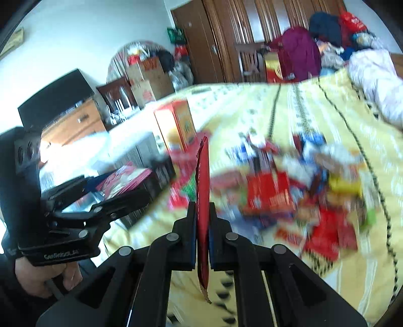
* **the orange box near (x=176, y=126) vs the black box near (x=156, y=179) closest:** The black box
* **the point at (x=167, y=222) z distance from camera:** 11.1 inches
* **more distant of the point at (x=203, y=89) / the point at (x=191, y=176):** The point at (x=203, y=89)
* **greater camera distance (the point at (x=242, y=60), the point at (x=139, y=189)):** The point at (x=242, y=60)
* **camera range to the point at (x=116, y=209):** 4.1 inches
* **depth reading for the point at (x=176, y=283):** 7.3 inches
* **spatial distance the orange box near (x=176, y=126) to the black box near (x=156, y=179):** 6.1 inches
